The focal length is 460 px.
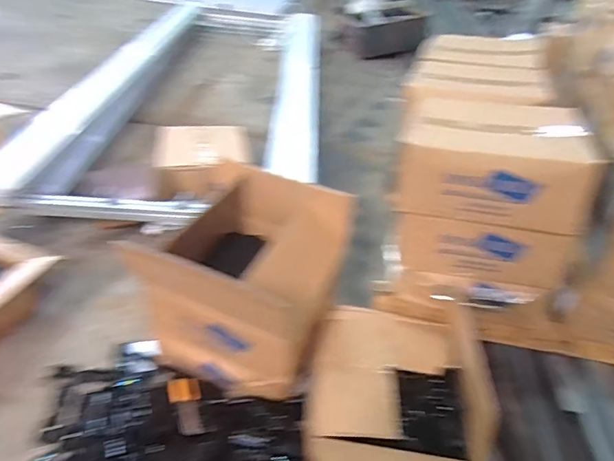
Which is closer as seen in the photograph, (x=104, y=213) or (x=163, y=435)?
(x=163, y=435)

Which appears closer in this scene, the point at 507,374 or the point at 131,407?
the point at 131,407

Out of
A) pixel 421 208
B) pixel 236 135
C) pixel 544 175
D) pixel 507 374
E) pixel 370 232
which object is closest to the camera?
pixel 544 175

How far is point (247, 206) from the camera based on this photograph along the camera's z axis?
3.183ft

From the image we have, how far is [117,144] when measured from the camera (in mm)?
1709

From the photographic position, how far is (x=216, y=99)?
234.4 cm

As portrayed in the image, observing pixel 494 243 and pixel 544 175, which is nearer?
pixel 544 175

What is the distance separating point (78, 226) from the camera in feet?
4.69

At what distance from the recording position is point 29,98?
2298 mm

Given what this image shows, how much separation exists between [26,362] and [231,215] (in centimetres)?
59.6

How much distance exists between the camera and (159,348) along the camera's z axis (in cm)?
103.7

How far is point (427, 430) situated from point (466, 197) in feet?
1.42

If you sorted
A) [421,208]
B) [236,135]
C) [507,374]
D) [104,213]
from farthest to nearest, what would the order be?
[236,135] > [104,213] > [507,374] > [421,208]

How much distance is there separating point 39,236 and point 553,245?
132.9 centimetres

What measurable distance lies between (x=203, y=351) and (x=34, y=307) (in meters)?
0.47

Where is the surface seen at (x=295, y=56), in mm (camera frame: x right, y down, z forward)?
(-52, -808, 2133)

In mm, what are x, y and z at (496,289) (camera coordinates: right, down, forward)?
(373, 116, 889)

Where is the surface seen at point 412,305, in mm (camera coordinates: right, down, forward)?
(231, 163, 996)

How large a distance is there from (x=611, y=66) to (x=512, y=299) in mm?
601

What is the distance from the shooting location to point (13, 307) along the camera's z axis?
1056 mm

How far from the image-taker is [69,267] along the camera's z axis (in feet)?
3.82

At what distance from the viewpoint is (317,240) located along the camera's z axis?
3.009ft

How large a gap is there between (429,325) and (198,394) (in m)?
0.50
